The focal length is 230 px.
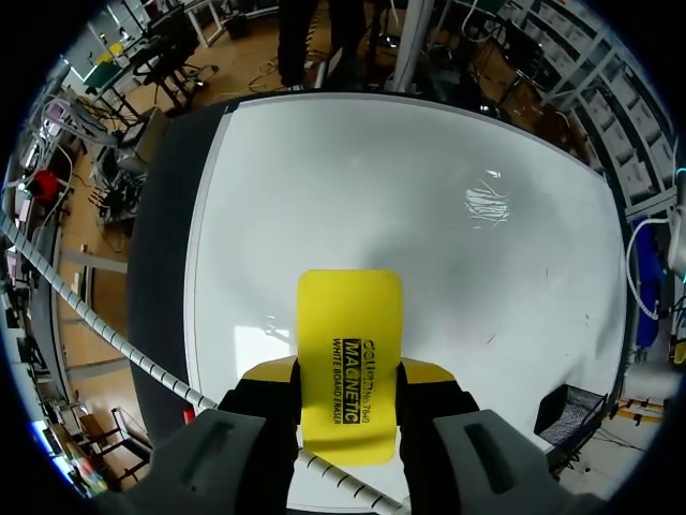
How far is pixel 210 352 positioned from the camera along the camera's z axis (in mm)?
199

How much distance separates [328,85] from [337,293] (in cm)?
103.4

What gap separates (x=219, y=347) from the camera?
0.657ft

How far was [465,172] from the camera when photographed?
23.1 cm

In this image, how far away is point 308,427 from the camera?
8.3 cm

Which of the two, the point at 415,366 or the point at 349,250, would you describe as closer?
the point at 415,366

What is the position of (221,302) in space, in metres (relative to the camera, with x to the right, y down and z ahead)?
(-0.133, 0.041, 0.207)

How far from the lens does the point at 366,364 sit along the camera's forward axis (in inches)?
3.50

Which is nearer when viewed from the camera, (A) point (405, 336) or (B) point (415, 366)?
(B) point (415, 366)

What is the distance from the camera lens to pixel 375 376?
8.8 cm

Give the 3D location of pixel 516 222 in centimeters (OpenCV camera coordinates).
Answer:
(21.0, -5.1, 22.4)

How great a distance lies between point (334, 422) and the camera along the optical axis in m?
0.084

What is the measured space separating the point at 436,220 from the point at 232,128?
287 mm

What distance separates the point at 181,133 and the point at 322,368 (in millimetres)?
393

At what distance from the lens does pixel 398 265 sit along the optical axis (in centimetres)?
21.5

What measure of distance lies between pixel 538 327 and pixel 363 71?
3.922ft

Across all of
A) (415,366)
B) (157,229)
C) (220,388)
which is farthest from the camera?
(157,229)
